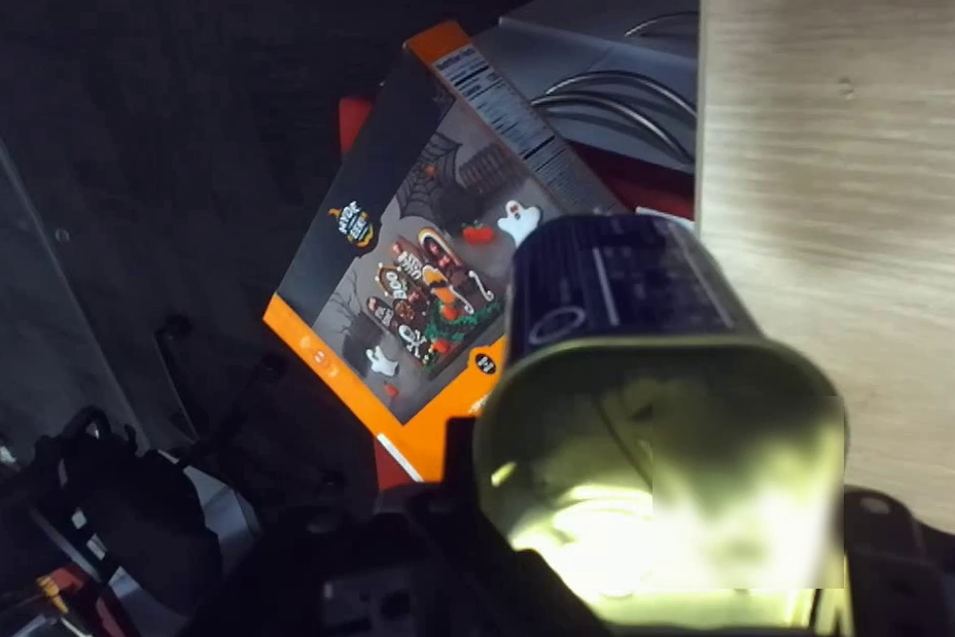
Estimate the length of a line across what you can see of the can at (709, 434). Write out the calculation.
Actual size ≈ 5.7 cm
Edge pixels: (495, 390), (843, 463)
Size in the image = √((843 − 495)² + (463 − 390)²) = 356 px
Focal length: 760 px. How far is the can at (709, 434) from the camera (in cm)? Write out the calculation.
Depth = focal length × actual size / size in the image = 760 × 5.7 / 356 = 12.2 cm
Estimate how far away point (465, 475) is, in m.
0.135
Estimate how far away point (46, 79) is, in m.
1.760
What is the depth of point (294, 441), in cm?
200.5
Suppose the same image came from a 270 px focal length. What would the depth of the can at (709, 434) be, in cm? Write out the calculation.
Depth = focal length × actual size / size in the image = 270 × 5.7 / 356 = 4.3 cm
